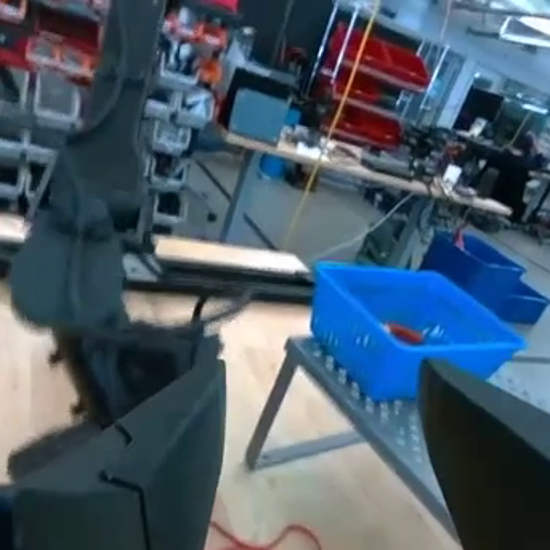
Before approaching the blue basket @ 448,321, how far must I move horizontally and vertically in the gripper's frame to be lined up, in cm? 15.3 cm right, 14.0 cm down.
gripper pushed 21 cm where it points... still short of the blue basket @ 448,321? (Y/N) Y.
